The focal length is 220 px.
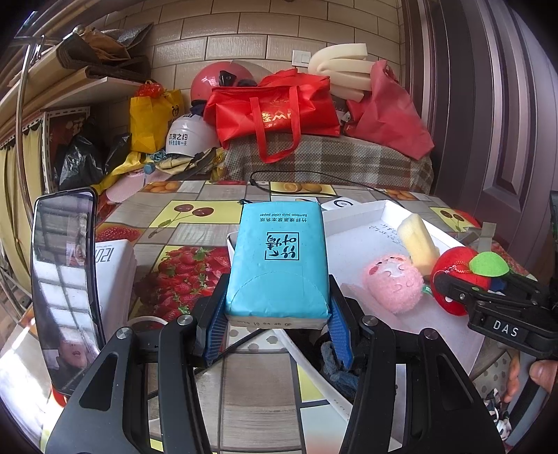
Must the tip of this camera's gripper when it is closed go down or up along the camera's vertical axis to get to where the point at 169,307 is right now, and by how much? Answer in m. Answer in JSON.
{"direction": "down", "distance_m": 0.043}

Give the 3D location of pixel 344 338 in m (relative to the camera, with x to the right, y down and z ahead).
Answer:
(0.026, 0.042, 0.072)

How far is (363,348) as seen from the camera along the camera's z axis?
0.07 metres

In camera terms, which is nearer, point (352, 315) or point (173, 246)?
point (352, 315)

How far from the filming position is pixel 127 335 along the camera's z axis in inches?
2.37

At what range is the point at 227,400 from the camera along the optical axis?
0.11 metres

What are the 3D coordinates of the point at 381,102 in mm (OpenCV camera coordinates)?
(333, -400, 538)

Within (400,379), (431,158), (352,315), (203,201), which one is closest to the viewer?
(352,315)

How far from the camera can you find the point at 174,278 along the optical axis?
221mm

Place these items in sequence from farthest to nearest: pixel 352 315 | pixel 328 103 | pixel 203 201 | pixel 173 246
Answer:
pixel 328 103, pixel 203 201, pixel 173 246, pixel 352 315

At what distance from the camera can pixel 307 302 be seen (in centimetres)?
9.0

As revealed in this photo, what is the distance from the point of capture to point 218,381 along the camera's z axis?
0.414 ft

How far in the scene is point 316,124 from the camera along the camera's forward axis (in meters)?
0.58

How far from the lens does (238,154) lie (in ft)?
2.03

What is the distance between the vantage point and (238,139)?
23.47 inches

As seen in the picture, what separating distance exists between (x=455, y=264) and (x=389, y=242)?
6.49 inches

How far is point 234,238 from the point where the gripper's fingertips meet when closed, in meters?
0.11

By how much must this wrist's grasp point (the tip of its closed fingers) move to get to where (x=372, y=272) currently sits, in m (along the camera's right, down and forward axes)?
(0.097, 0.009, 0.067)

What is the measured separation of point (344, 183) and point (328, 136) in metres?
0.19

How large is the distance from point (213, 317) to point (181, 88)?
103.2 cm

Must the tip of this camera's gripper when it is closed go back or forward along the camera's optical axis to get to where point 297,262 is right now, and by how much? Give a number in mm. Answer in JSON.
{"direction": "back", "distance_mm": 28}

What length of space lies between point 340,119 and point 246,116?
40.3 cm

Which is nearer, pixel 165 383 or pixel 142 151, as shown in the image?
pixel 165 383

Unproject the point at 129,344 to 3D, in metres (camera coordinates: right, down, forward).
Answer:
(-0.053, 0.042, 0.056)

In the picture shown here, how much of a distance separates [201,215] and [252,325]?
30.0 centimetres

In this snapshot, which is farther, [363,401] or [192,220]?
[192,220]

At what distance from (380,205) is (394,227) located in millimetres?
47
